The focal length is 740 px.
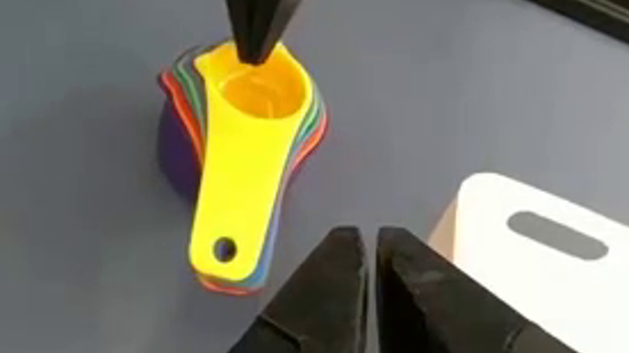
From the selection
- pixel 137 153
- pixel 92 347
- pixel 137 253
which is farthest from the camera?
pixel 137 153

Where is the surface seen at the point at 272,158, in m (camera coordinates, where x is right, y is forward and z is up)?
(-0.019, 0.336, 0.008)

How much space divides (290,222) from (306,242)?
1.4 cm

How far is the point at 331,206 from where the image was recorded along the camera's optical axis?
1.401 ft

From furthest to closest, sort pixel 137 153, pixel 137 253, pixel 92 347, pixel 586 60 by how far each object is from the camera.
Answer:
1. pixel 586 60
2. pixel 137 153
3. pixel 137 253
4. pixel 92 347

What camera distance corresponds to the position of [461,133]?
1.675 feet

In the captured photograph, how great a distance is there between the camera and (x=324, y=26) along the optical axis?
53.0cm

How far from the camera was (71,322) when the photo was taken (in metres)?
0.331

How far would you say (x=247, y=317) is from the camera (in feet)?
1.193

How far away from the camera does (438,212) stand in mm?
455

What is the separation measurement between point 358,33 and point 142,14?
0.157 meters

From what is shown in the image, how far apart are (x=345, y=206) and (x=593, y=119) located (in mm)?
255

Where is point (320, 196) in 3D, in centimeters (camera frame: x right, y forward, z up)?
(0.3, 42.9, -1.1)

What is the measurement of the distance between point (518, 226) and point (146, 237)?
0.192 meters

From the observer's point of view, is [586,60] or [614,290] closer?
[614,290]

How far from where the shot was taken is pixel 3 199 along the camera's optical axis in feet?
1.167

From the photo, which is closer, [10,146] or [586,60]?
[10,146]

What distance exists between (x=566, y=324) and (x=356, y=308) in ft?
1.136

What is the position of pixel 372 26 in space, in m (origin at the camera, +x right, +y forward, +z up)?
(0.043, 0.550, 0.111)

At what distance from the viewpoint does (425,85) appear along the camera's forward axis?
1.736 ft

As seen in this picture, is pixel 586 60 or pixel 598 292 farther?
pixel 586 60

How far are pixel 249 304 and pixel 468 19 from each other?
0.341 metres

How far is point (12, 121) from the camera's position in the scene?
0.385 m
